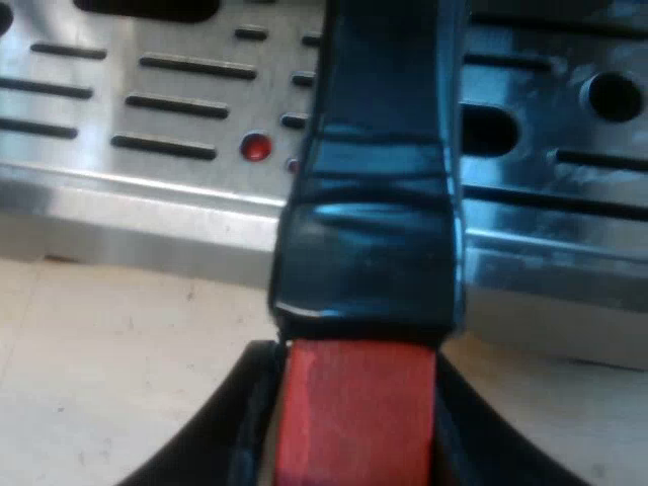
[request] What's the distance from my viewpoint to the spot at (477, 247)?
Options: 11.0cm | 19.1cm | 6.3cm
[reply] 19.1cm
[request] Where along the depth axis is the spot at (8, 132), counting from the camera?
Options: 21.9cm | 151.2cm | 79.4cm | 41.7cm
[reply] 21.9cm
[request] Depth of the spot at (386, 196) from the viewer?
Options: 9.3cm | 3.3cm | 5.6cm | 15.5cm
[reply] 9.3cm
